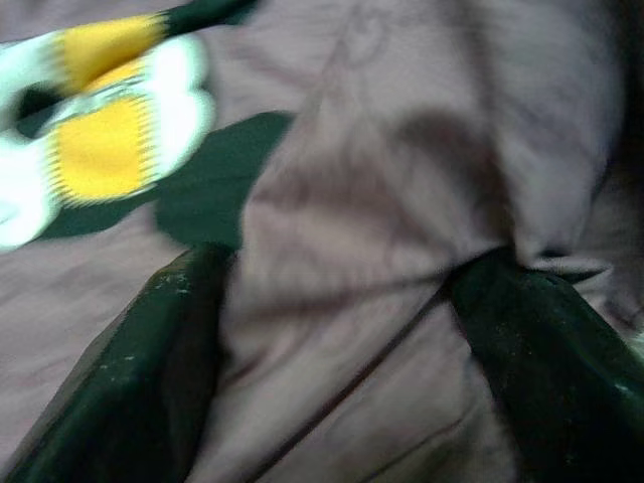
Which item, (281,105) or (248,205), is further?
(281,105)

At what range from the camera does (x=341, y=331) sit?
0.269 ft

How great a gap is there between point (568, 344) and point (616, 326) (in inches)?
1.14

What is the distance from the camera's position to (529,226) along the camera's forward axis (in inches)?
2.95

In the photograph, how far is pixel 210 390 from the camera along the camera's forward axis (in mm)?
80

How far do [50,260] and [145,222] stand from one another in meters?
0.030

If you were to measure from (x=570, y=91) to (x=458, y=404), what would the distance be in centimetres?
6.2

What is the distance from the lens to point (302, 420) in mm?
78

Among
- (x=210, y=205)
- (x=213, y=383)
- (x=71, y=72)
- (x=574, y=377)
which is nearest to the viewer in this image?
(x=574, y=377)

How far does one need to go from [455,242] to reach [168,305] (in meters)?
0.054

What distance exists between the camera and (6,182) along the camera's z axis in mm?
133

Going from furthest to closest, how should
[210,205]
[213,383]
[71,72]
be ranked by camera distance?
1. [71,72]
2. [210,205]
3. [213,383]

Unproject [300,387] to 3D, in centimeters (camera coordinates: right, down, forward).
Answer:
(-0.5, 2.8, 7.9)

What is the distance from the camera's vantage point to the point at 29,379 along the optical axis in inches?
3.77

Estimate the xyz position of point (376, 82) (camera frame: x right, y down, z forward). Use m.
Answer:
(0.010, -0.031, 0.078)

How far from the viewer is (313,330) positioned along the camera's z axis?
82 millimetres

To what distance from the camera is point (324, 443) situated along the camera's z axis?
79mm

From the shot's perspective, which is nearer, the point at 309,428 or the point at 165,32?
the point at 309,428

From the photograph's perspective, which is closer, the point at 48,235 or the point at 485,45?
the point at 485,45

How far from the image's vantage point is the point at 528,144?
0.071 metres

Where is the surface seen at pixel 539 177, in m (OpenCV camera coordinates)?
(0.038, -0.012, 0.073)

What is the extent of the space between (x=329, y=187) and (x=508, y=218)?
0.035 metres

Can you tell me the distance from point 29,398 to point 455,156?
0.349ft
